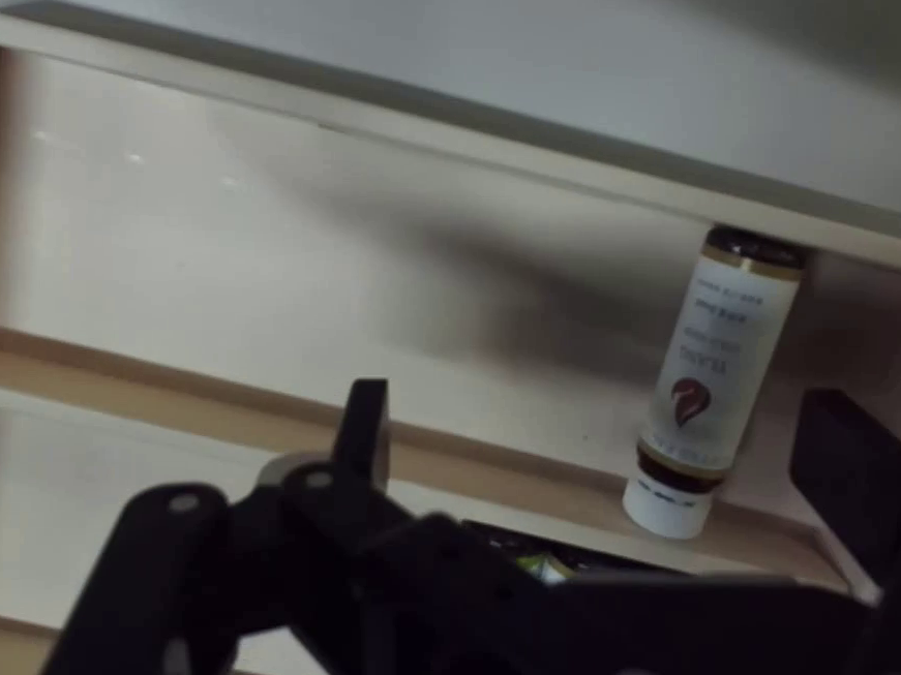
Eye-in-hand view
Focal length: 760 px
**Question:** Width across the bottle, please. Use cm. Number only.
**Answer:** 2.4

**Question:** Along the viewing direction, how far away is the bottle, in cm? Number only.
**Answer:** 18.0

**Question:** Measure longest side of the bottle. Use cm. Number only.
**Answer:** 8.1

